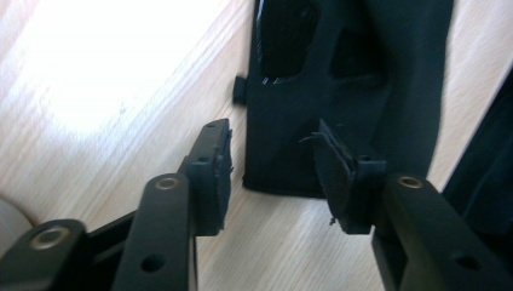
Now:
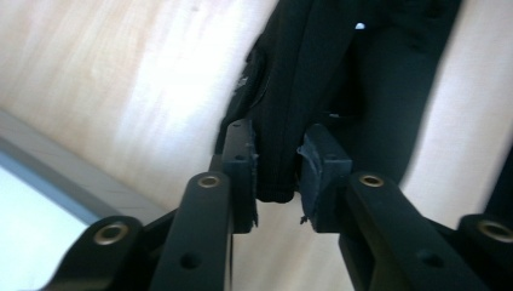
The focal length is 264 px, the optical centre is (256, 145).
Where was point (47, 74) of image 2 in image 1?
out of view
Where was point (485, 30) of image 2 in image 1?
out of view
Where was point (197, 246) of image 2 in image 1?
on the gripper
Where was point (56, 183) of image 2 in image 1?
out of view
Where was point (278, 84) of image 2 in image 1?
moved
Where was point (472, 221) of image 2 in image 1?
on the gripper
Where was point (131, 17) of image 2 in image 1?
out of view
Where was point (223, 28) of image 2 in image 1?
out of view
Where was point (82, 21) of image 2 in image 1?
out of view
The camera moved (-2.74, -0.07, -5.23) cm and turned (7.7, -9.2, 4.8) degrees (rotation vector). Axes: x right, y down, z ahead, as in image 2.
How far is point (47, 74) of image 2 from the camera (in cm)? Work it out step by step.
Match in image 1: out of view, so can't triangulate
Estimated depth ≈ 20.2 cm
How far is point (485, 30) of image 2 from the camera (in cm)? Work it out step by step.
Match in image 1: out of view, so can't triangulate
Estimated depth ≈ 18.0 cm
